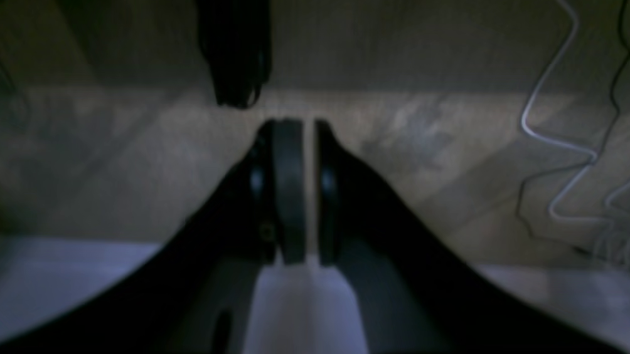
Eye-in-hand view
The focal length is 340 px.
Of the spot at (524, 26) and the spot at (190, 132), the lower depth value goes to the spot at (524, 26).
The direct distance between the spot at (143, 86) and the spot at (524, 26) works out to 74.2 cm.
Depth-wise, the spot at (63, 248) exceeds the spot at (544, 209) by 19.2 cm.
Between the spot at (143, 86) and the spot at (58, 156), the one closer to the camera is the spot at (143, 86).
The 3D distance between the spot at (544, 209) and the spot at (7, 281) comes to 165.6 cm.
